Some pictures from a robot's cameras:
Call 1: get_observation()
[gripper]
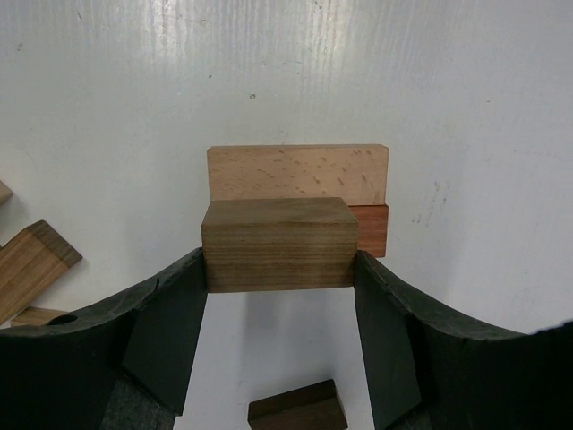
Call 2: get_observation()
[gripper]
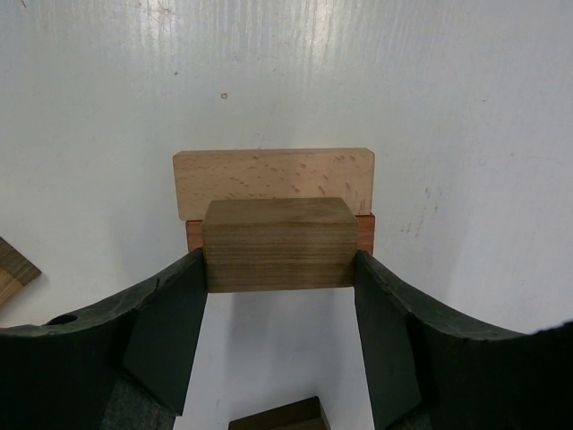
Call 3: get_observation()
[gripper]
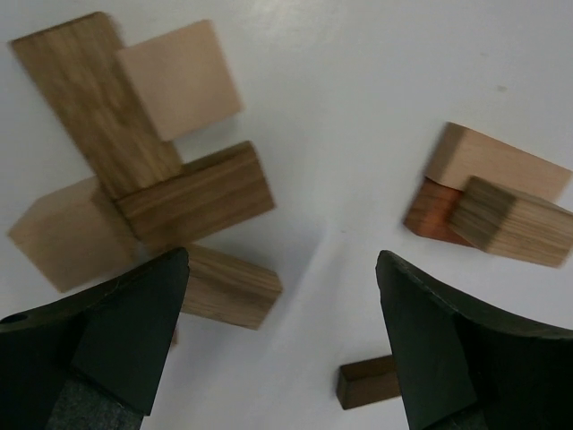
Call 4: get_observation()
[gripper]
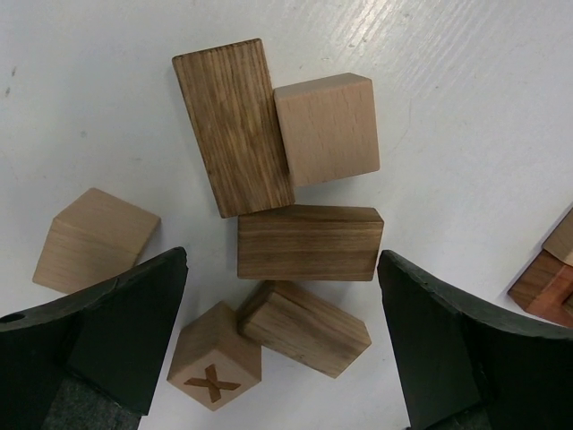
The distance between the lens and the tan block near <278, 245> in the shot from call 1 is 13.3 centimetres.
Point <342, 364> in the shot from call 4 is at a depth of 17.5 centimetres.
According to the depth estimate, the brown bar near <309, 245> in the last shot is 14.5 centimetres from the camera.
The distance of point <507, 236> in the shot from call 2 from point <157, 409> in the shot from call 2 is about 18.5 centimetres.
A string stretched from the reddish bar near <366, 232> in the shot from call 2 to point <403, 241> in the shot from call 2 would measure 3.0 centimetres.
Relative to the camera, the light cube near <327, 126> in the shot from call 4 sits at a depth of 11.0 centimetres.
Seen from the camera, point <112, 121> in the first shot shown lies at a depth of 17.7 centimetres.
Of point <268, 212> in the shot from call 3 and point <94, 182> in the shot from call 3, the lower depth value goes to point <94, 182> in the shot from call 3.
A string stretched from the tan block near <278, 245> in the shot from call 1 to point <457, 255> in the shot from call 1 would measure 12.8 centimetres.
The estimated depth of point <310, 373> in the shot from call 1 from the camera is 23.0 centimetres.
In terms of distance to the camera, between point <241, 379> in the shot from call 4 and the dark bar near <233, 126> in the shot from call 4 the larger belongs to point <241, 379> in the shot from call 4.
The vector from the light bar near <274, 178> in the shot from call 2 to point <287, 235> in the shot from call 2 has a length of 3.5 centimetres.
